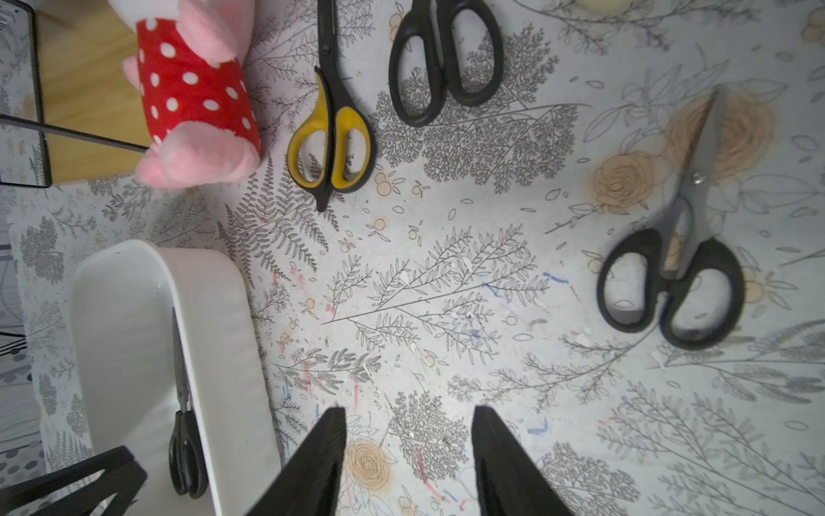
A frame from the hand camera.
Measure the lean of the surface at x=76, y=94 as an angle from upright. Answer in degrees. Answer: 90°
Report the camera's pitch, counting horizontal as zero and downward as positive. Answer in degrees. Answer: 69°
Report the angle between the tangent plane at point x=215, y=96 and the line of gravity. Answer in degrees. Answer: 29°
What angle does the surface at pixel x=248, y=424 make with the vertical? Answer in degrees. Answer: 13°
